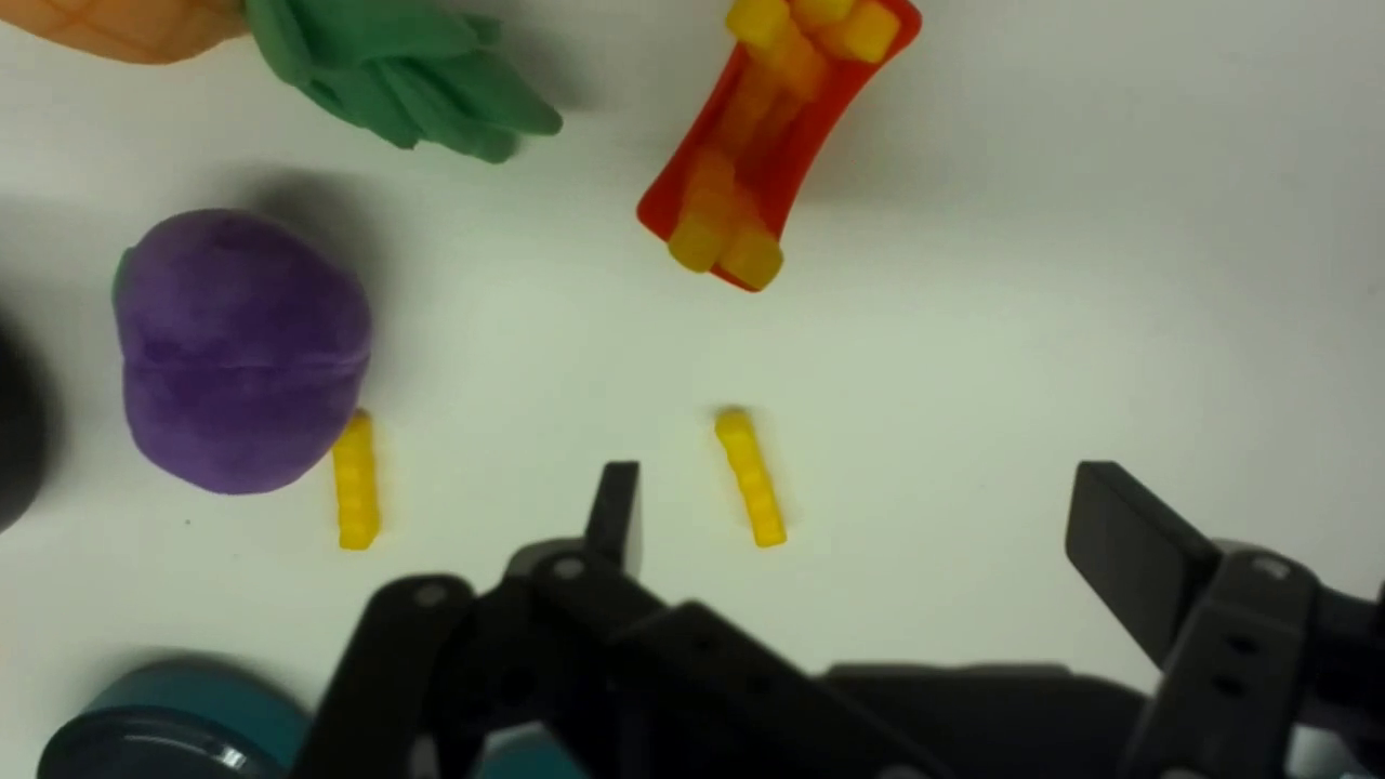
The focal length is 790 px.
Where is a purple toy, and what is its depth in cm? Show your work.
Location: (237, 358)
Edge pixels: (232, 210), (260, 492)
Size in the image = sqrt((260 - 232)**2 + (492 - 210)**2) = 283 px
Actual size ~ 8.1 cm
Distance = focal length * actual size / size in the image = 790 * 8.1 / 283 = 22.6 cm
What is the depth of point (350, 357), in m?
0.23
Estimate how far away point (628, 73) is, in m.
0.24
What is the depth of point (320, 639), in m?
0.32
